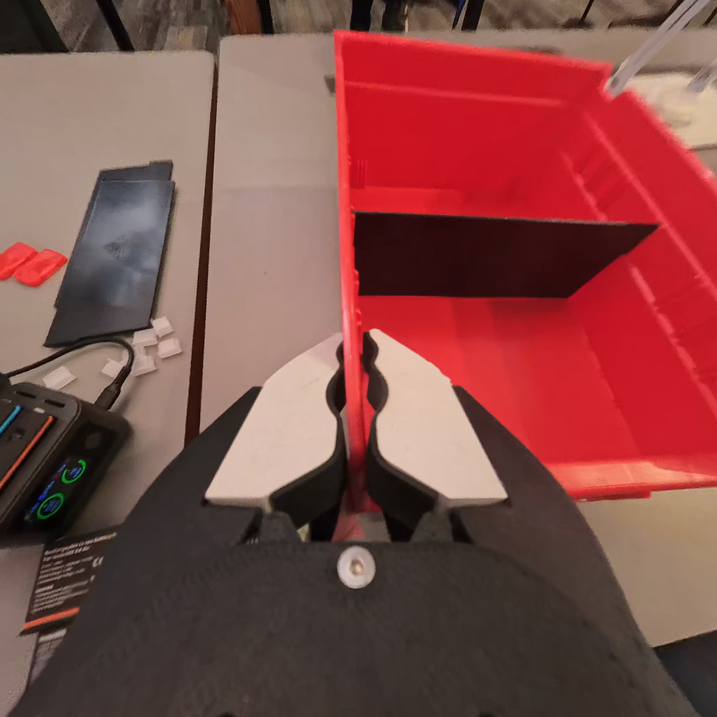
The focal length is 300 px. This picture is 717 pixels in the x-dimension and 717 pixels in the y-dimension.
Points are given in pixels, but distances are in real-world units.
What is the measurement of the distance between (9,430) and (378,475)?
198 mm

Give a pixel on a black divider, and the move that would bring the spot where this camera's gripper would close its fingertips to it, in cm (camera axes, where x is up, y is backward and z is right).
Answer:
(485, 256), offset (5.8, -6.0, 8.5)

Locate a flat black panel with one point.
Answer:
(116, 256)

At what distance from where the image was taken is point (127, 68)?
0.415m

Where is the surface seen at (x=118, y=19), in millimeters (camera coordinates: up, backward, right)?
(1226, -1090, -869)

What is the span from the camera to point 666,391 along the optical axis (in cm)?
18.4

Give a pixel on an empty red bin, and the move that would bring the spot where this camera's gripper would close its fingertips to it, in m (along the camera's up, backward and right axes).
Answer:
(346,232), offset (0.045, 0.010, -0.006)

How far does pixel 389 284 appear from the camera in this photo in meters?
0.222

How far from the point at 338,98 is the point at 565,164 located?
20.6 centimetres

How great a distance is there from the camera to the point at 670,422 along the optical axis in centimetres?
18.2

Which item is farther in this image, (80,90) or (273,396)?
(80,90)

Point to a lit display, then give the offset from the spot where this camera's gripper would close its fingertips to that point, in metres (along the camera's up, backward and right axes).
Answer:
[61,488], offset (-0.081, -0.022, -0.162)

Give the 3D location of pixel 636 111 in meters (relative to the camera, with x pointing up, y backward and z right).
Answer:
(0.167, -0.204, 0.188)

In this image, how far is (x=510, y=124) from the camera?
9.75 inches

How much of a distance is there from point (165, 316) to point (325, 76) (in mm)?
408

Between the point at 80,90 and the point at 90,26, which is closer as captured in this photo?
the point at 80,90

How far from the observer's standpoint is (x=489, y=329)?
9.11 inches

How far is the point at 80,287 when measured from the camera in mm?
252

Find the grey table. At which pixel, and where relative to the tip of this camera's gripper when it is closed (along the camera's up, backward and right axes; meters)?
(271, 194), offset (0.155, -0.161, -0.088)

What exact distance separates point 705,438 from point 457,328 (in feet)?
0.489

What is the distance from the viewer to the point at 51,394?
16.5 centimetres

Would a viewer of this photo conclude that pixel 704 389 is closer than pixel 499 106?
Yes
